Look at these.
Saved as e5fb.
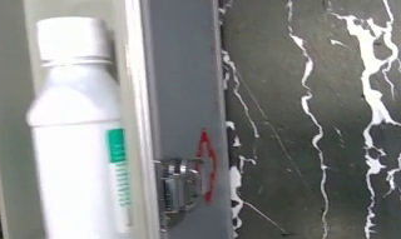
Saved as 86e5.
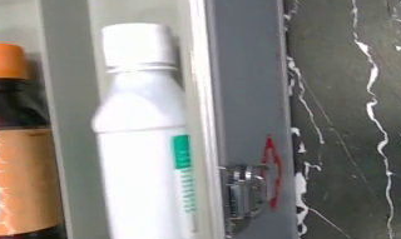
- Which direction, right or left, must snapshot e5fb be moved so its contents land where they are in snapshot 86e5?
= right
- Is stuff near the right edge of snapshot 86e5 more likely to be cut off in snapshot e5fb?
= no
